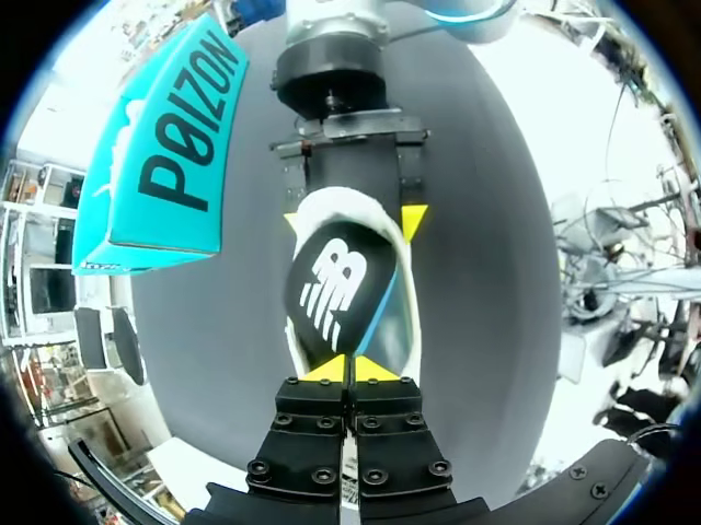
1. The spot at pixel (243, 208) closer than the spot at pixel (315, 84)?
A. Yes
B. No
B
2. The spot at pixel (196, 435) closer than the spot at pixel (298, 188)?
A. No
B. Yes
A
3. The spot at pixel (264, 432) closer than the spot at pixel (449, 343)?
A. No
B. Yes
A
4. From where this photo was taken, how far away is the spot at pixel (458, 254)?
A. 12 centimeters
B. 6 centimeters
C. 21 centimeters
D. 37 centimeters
C
